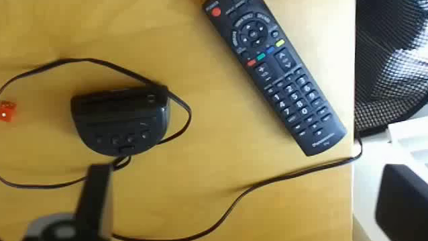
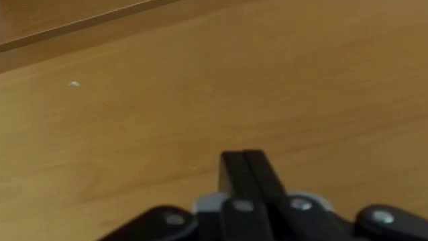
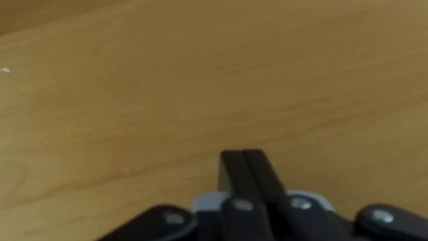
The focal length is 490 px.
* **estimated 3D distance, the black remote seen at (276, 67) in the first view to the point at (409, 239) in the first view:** 15 inches
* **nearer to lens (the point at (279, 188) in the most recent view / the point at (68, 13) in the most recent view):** the point at (279, 188) in the most recent view
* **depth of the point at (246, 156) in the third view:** 6 inches
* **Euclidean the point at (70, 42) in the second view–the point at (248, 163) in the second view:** 18 inches
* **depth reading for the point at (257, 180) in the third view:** 6 inches
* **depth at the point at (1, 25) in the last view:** 18 inches
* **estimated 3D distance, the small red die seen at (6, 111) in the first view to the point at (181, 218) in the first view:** 10 inches
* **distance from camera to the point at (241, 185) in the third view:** 6 inches
